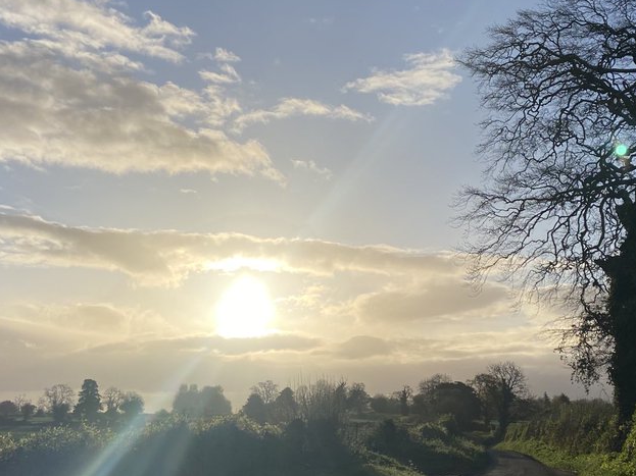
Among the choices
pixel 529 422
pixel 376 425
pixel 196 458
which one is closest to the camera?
pixel 196 458

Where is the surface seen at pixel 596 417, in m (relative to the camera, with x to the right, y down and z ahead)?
(14.93, 9.67, 39.40)

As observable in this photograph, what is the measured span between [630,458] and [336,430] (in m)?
10.5

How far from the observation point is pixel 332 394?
101 feet

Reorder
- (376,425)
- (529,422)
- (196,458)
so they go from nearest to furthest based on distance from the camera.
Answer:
(196,458) < (376,425) < (529,422)

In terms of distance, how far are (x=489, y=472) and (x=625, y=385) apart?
35.5 ft

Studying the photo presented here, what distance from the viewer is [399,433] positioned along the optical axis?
39663 millimetres

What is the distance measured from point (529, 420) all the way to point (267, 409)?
45.3m

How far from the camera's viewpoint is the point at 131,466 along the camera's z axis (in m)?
18.6

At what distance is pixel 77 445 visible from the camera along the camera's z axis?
18019 mm

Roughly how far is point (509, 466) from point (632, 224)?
18.5 metres

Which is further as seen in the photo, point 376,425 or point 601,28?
point 376,425

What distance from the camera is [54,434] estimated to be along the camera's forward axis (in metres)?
18.3

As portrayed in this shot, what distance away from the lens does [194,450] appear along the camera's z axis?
20.9m

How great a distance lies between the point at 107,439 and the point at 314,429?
30.2 feet

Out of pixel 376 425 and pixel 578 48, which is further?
pixel 376 425

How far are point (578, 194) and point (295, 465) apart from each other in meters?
11.8

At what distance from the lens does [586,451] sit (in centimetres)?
3543

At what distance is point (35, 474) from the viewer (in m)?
16.4

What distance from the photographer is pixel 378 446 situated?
35362 millimetres

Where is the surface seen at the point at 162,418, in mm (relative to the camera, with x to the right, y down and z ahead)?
(-4475, 5342, 23560)

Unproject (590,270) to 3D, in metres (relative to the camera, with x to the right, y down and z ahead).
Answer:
(8.35, 1.01, 22.56)
